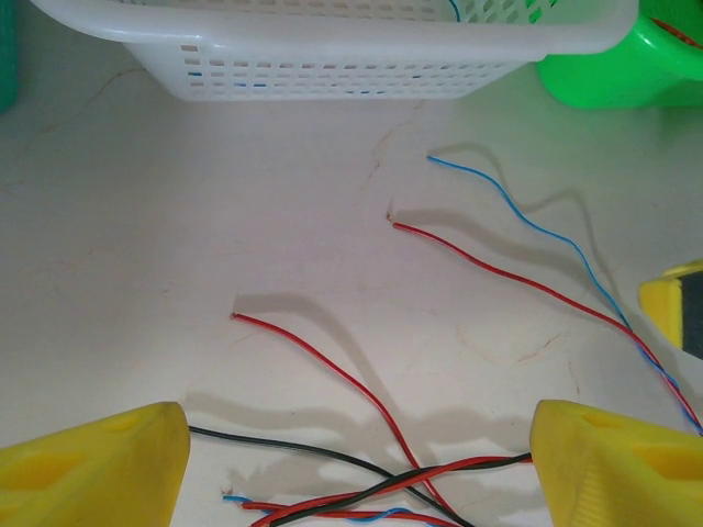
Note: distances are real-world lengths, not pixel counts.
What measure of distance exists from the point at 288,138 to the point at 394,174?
0.069 metres

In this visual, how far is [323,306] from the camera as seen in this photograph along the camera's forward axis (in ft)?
0.797

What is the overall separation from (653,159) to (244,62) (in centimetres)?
31.1

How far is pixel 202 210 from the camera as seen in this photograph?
23.9 cm

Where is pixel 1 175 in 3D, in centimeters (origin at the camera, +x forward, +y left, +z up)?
(21.8, 17.9, 4.5)

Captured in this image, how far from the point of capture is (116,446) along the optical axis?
0.072 meters

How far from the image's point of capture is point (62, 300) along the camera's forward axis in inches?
8.36

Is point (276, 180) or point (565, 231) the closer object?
point (276, 180)

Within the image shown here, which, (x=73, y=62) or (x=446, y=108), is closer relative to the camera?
(x=73, y=62)

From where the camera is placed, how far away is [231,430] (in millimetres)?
218

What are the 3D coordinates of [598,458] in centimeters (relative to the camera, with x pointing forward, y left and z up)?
(7.0, -4.0, -3.2)

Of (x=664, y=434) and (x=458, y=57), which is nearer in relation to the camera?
(x=664, y=434)

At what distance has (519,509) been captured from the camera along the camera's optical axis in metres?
0.243

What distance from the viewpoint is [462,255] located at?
26.6cm

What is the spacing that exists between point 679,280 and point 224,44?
22.2 cm

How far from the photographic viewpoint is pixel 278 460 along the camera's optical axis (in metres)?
0.220

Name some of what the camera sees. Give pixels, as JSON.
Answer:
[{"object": "red wire", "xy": [333, 366]}, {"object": "blue wire", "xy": [509, 199]}]

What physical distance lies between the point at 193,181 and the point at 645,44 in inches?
9.73
